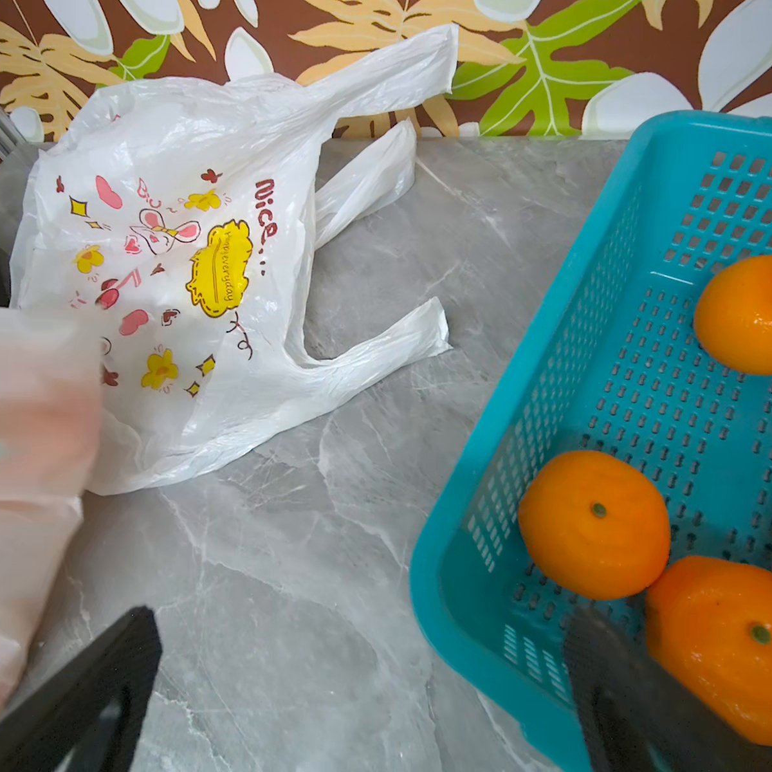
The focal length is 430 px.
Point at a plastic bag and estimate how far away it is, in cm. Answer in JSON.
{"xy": [170, 239], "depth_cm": 43.7}
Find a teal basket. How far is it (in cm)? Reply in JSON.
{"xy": [724, 188], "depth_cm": 29.4}
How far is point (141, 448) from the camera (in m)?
0.351
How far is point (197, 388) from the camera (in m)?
0.379
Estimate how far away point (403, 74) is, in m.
0.365
